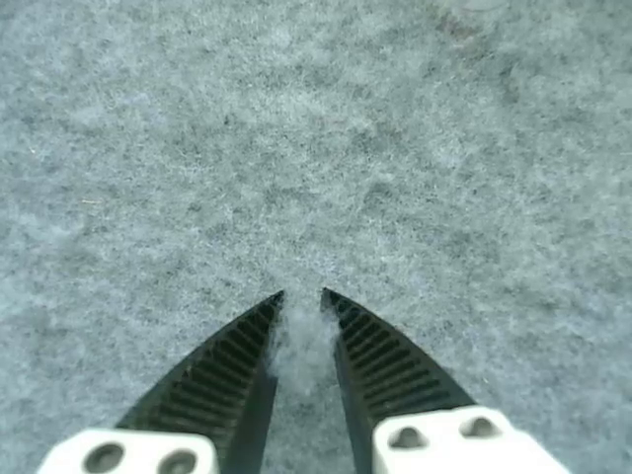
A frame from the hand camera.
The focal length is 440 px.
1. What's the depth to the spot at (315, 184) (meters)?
Roughly 0.137 meters.
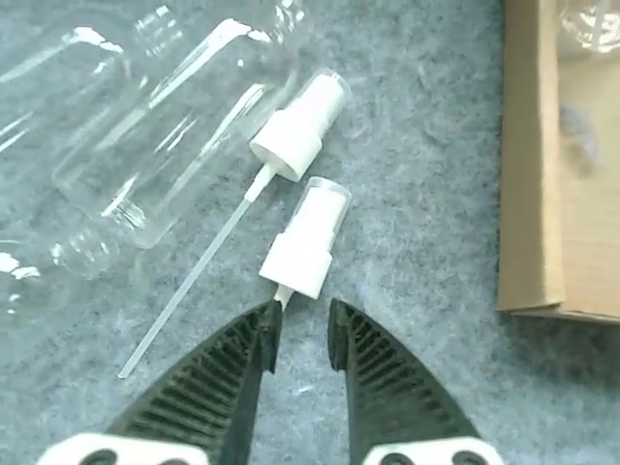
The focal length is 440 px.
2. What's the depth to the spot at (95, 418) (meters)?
Roughly 0.163 meters.
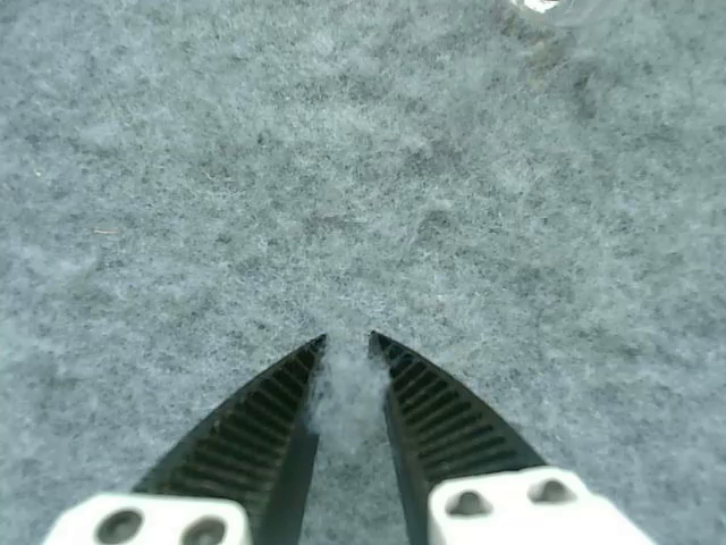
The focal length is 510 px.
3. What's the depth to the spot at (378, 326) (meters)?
Roughly 0.135 meters.
